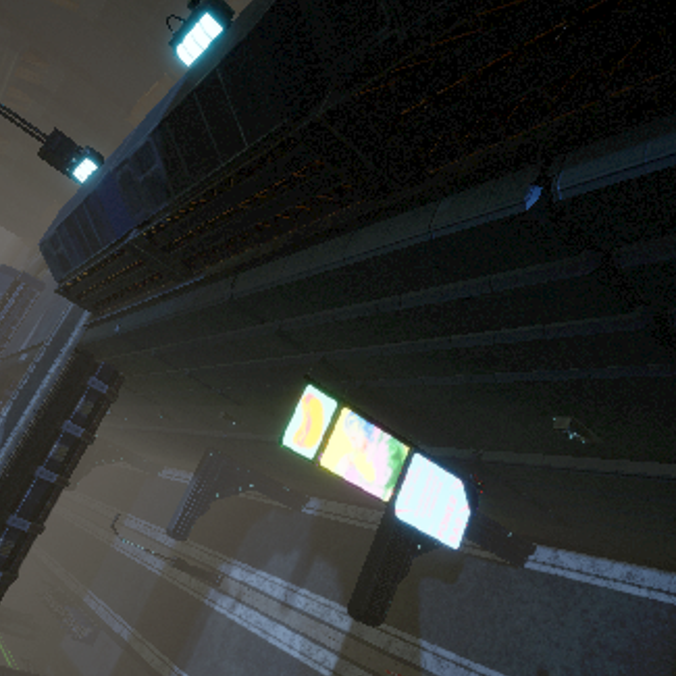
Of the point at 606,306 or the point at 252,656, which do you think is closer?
the point at 606,306

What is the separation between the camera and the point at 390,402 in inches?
462

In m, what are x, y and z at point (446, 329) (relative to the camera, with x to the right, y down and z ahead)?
(1.35, -0.08, 8.20)

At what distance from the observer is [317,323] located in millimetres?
9827

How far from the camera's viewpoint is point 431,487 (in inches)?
510

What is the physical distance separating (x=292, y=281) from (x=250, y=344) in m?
3.41

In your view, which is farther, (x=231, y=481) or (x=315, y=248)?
(x=231, y=481)

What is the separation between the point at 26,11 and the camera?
32535 millimetres

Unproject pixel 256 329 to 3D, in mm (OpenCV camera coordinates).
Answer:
(-1350, -109, 11389)

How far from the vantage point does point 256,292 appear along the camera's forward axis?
31.7ft

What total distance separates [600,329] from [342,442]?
609 centimetres

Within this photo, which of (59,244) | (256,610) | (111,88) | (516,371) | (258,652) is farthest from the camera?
(111,88)

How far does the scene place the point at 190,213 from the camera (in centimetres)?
985

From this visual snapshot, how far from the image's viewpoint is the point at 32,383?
19463mm

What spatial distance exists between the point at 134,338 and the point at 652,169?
12.5 metres

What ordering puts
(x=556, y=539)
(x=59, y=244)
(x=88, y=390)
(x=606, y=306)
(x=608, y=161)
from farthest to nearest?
(x=88, y=390), (x=556, y=539), (x=59, y=244), (x=606, y=306), (x=608, y=161)

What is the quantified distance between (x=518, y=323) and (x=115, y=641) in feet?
114

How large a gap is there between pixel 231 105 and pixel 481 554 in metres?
15.7

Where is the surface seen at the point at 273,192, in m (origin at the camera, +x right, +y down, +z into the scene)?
(-0.79, -1.80, 8.50)

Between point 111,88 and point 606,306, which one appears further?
point 111,88

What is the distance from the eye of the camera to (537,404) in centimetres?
911

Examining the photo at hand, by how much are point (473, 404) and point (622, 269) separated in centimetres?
473

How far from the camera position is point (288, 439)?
11.3 meters
